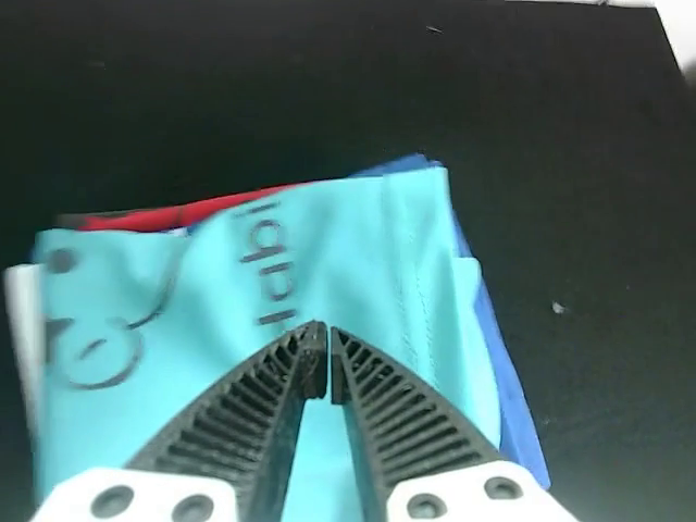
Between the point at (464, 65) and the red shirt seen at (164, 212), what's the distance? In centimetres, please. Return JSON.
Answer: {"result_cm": 22.1}
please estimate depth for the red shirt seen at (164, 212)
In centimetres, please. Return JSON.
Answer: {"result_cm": 24.7}
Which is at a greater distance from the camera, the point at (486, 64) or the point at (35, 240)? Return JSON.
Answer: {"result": "point at (486, 64)"}
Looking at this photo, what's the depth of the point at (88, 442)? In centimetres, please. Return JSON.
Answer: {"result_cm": 19.1}
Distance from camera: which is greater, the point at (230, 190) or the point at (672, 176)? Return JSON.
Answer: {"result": "point at (672, 176)"}
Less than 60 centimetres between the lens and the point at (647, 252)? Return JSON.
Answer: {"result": true}
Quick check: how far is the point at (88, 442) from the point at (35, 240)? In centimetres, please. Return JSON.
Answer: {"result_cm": 11.0}
